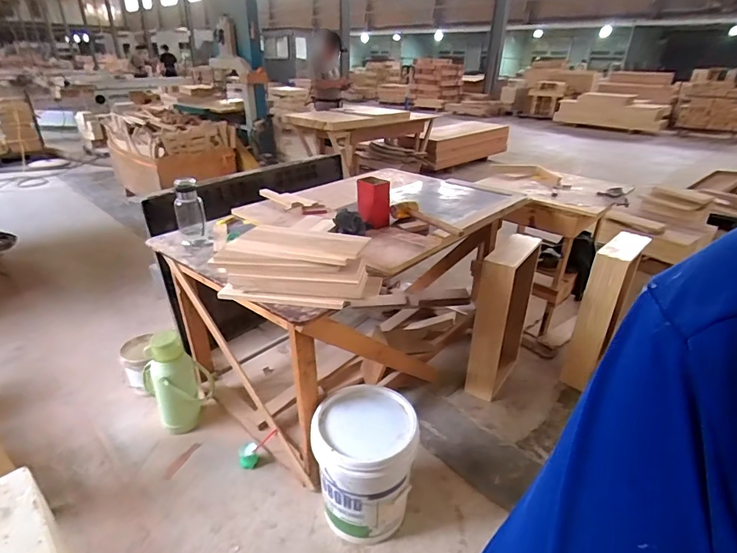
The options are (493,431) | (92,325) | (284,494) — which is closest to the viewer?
(284,494)

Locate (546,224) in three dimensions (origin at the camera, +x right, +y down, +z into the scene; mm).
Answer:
(874, -254, 2088)

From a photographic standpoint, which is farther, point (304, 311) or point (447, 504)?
point (447, 504)

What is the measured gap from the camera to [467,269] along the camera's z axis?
9.025 ft

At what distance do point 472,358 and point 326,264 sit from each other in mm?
1045

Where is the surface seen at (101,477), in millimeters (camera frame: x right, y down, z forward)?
(-902, 678, 1441)

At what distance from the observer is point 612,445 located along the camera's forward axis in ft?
0.512

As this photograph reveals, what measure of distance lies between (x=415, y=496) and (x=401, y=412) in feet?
1.200

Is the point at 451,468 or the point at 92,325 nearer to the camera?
the point at 451,468

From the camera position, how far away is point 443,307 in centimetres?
225.9

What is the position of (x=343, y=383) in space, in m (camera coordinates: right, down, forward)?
(-0.111, 0.469, 1.867)

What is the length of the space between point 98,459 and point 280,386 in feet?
2.276

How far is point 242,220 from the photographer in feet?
5.311

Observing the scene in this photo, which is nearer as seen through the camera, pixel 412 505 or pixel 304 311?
pixel 304 311

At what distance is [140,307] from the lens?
2.356 meters

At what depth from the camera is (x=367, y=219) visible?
1.594 m

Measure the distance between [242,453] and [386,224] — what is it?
3.141 feet

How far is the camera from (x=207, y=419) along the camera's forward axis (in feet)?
5.324

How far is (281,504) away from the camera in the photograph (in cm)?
135.6

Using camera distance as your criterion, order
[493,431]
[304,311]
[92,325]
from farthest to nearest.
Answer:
[92,325] > [493,431] > [304,311]

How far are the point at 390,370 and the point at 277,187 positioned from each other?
1.066 metres

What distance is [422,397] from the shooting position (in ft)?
5.929

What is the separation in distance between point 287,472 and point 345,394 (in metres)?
0.386
